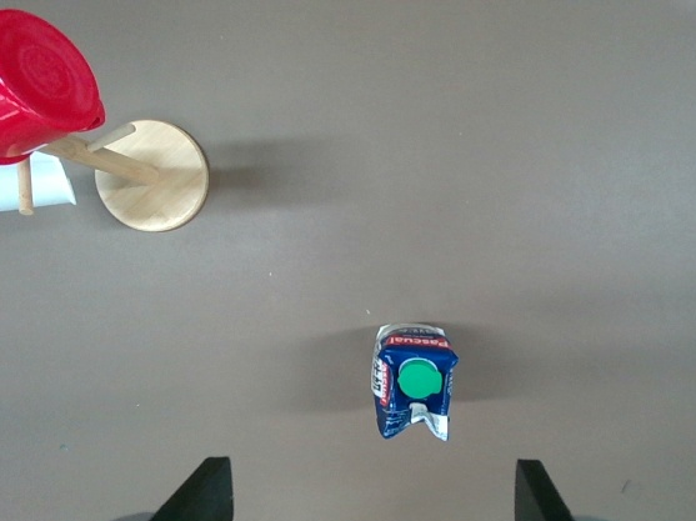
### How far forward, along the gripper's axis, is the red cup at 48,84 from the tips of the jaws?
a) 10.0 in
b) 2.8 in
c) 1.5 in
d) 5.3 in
d

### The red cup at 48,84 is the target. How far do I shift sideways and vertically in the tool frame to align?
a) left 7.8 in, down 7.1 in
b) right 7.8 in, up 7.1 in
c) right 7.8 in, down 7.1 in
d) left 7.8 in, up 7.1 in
d

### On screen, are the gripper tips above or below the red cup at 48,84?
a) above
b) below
b

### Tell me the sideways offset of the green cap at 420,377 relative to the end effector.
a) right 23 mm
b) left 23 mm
a

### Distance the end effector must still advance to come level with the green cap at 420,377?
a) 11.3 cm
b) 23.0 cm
b

